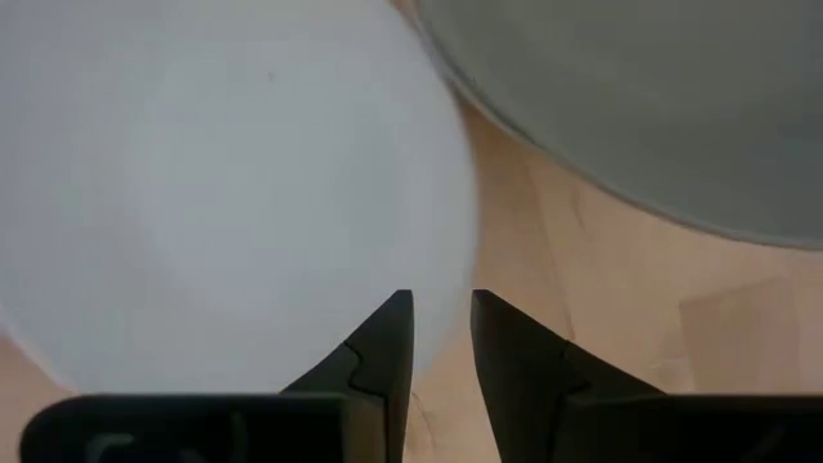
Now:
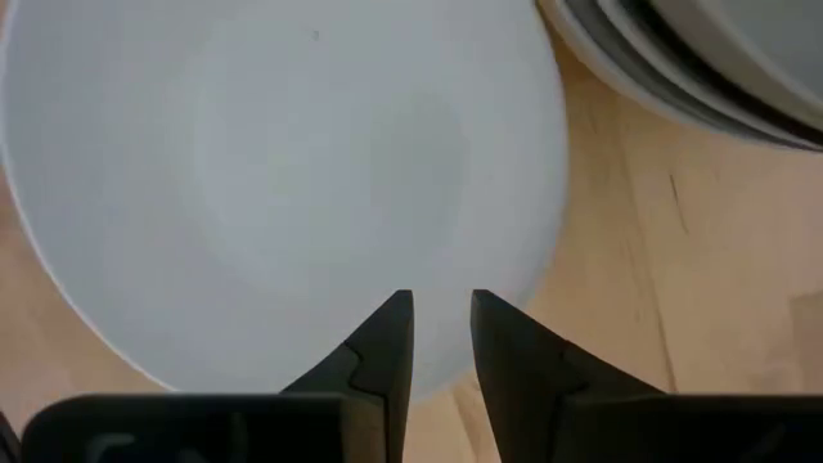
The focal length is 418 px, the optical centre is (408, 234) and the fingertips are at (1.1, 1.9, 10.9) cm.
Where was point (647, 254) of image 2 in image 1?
[555, 263]
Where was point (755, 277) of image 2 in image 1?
[648, 283]
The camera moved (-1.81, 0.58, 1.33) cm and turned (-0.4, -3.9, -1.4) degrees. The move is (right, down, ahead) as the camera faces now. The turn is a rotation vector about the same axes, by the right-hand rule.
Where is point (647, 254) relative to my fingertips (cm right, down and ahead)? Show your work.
In image 1: (555, 263)
Lens distortion: small
Without the rotation = (555, 263) rotated by (0.4, 3.9, 1.4) degrees = (587, 265)
Parallax in x = 587 - 647 = -60 px
Pixels from centre = 587 - 408 = 179 px
Depth = (focal length × move right - pixels from centre × move ahead) / parallax = (418 × (-1.81) - 179 × 1.33) / (-60) = (-756.58 - 238.07) / (-60) = -994.65 / (-60) = 16.6 cm
Right of the camera = (x - centre x) × depth / focal length = (647 - 408) × 16.6 / 418 = 9.5 cm
Down from the camera = (y - centre y) × depth / focal length = (254 - 234) × 16.6 / 418 = 0.8 cm
Offset = (right, down, depth) - fingertips = (9.5, 0.8, 16.6) - (1.1, 1.9, 10.9) = (8.4, -1.1, 5.7) cm
Is that point where the fingertips would close? no
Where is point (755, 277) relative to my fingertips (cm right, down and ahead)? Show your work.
In image 1: (648, 283)
Lens distortion: small
Without the rotation = (648, 283) rotated by (0.4, 3.9, 1.4) degrees = (686, 289)
Parallax in x = 686 - 755 = -69 px
Pixels from centre = 686 - 408 = 278 px
Depth = (focal length × move right - pixels from centre × move ahead) / parallax = (418 × (-1.81) - 278 × 1.33) / (-69) = (-756.58 - 369.74) / (-69) = -1126.32 / (-69) = 16.3 cm
Right of the camera ≈ 13.7 cm
Down from the camera ≈ 1.7 cm
Offset = (right, down, depth) - fingertips = (13.7, 1.7, 16.3) - (1.1, 1.9, 10.9) = (12.6, -0.2, 5.4) cm
Is that point where the fingertips would close? no
